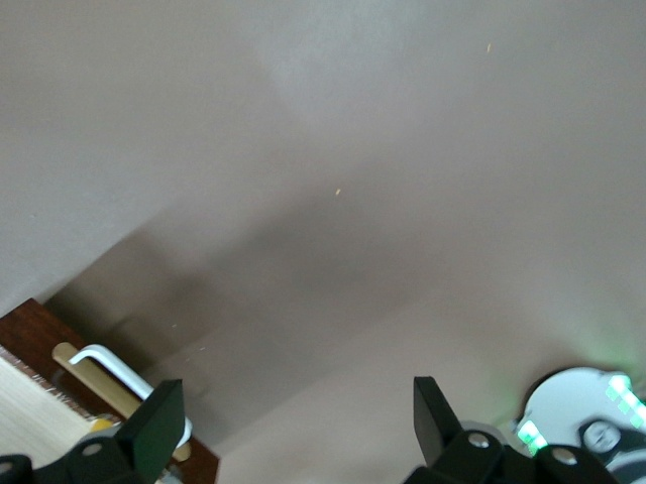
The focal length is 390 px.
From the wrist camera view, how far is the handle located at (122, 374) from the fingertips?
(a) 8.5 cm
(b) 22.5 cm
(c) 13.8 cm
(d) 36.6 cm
(d) 36.6 cm
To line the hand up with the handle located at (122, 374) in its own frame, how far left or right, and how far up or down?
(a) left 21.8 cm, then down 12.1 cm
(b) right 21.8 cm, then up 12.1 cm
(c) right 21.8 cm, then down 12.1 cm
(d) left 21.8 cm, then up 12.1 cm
(a) left 21.8 cm, then down 12.1 cm
